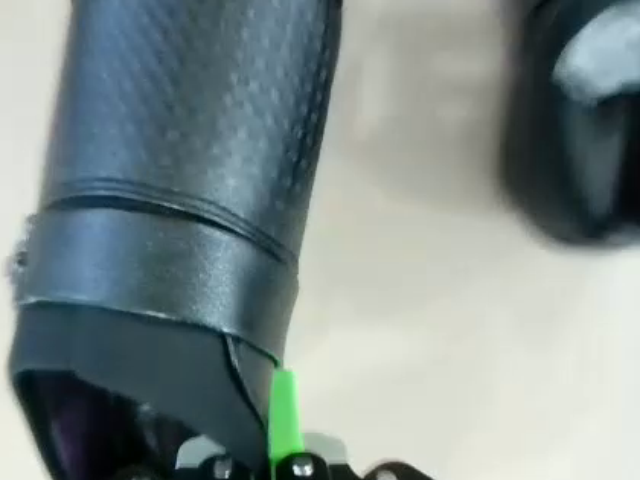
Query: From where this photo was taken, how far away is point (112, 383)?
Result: 97mm.
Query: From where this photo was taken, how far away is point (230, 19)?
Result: 111mm.
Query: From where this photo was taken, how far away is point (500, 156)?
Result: 291mm.
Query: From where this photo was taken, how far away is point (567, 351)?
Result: 326mm.
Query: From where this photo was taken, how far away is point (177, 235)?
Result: 104mm.
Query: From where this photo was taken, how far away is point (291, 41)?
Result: 119mm.
